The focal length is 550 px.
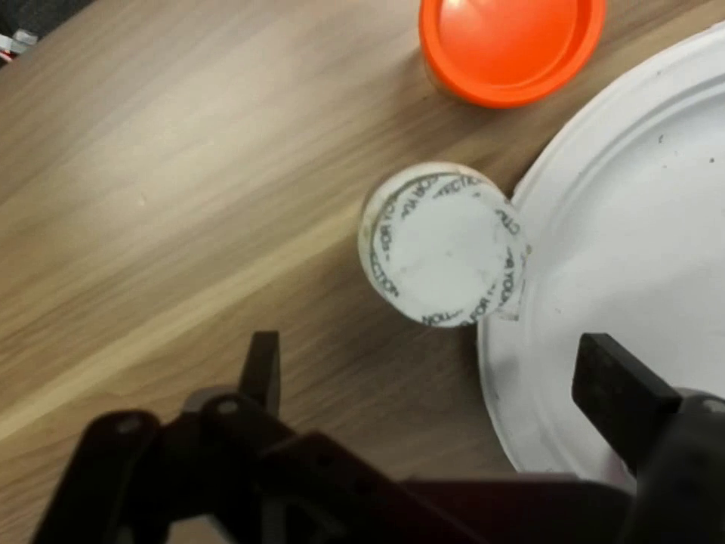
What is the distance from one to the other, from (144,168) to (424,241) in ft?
0.446

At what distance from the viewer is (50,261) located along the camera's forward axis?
0.748ft

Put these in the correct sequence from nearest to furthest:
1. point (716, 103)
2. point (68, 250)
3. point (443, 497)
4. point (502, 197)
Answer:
point (443, 497) < point (502, 197) < point (716, 103) < point (68, 250)

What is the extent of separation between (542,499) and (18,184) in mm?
228

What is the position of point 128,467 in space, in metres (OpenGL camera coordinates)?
(-0.040, -0.034, -0.093)

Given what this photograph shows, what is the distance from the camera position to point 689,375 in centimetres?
23.4

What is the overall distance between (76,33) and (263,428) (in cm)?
18.8

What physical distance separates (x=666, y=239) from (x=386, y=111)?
119 mm

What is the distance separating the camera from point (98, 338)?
9.20 inches

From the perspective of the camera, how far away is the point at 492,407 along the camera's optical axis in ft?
0.747

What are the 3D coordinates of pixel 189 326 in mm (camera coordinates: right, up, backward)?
(-74, -23, -232)

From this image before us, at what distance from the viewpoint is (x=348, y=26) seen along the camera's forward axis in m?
0.211

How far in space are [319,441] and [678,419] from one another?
0.072 m

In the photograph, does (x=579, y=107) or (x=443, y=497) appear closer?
(x=443, y=497)

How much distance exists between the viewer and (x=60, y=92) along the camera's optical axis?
0.216m

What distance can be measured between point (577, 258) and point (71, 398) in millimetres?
223

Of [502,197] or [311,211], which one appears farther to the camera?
[311,211]

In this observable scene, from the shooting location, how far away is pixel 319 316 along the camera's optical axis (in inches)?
9.11

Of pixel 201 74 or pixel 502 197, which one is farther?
pixel 201 74

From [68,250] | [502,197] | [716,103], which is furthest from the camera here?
[68,250]

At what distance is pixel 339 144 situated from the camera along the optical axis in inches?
8.62

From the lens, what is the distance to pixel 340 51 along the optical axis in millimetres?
213

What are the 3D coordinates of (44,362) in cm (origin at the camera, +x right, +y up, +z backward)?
(-14.1, -4.0, -23.6)
